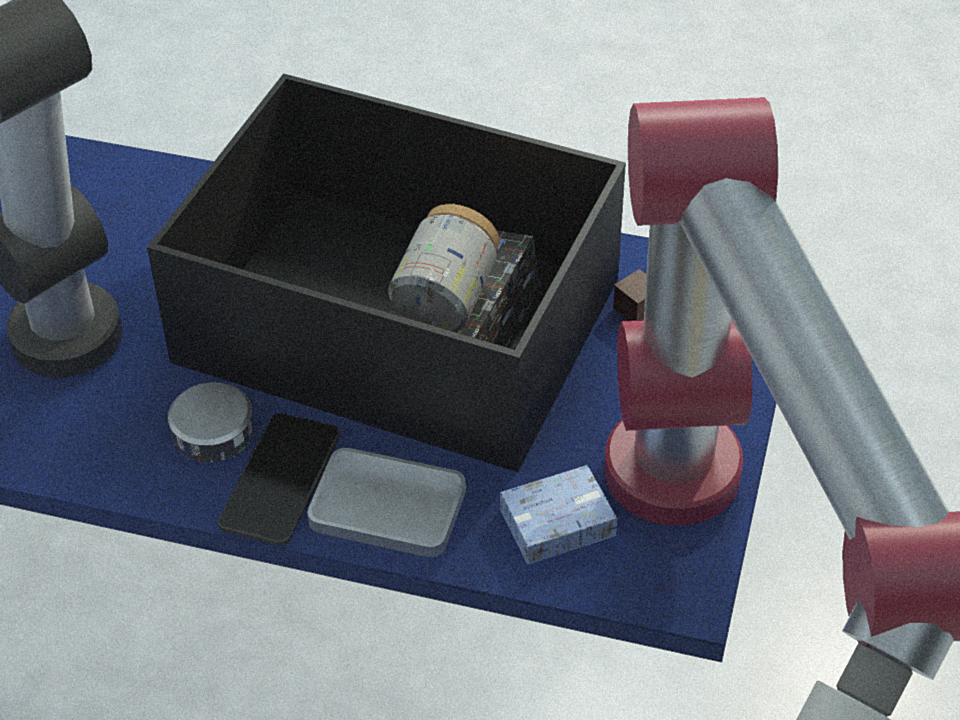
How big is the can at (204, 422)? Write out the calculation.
True size ≈ 8.3 cm
Opposite edges: (170, 428), (252, 416)
Size in pixels = √((252 - 170)² + (428 - 416)²) = 83 px
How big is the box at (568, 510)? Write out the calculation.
True size ≈ 9.7 cm
Opposite edges: (510, 529), (605, 499)
Size in pixels = √((605 - 510)² + (529 - 499)²) = 100 px
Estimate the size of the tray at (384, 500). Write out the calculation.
True size ≈ 14.4 cm
Opposite edges: (318, 486), (456, 516)
Size in pixels = √((456 - 318)² + (516 - 486)²) = 141 px
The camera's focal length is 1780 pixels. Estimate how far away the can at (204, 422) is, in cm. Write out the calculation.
Distance from the camera = focal length × true size / size in pixels = 1780 × 8.3 / 83 = 178.0 cm
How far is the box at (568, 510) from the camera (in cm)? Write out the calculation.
Distance from the camera = focal length × true size / size in pixels = 1780 × 9.7 / 100 = 172.7 cm
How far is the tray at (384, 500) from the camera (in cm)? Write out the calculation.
Distance from the camera = focal length × true size / size in pixels = 1780 × 14.4 / 141 = 181.8 cm
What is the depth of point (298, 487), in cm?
176.8
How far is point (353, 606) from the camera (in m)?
2.528
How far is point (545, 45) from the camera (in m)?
3.410
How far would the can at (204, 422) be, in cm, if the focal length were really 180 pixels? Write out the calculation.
Distance from the camera = focal length × true size / size in pixels = 180 × 8.3 / 83 = 18.0 cm
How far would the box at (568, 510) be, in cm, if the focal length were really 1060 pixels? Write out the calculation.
Distance from the camera = focal length × true size / size in pixels = 1060 × 9.7 / 100 = 102.8 cm
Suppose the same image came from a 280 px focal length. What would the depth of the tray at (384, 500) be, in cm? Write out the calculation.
Distance from the camera = focal length × true size / size in pixels = 280 × 14.4 / 141 = 28.6 cm
